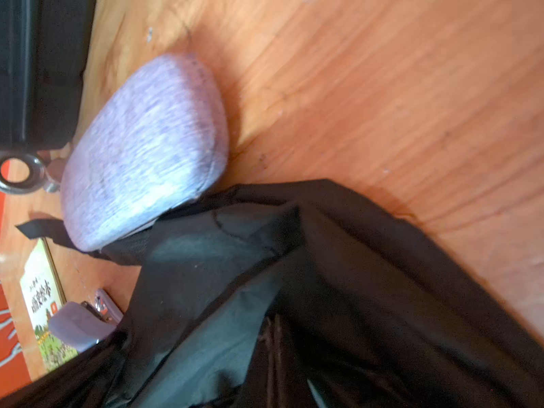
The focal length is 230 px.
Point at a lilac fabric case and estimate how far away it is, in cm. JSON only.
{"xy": [148, 157], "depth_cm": 9.4}
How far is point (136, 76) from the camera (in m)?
0.100
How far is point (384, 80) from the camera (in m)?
0.074
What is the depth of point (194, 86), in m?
0.089
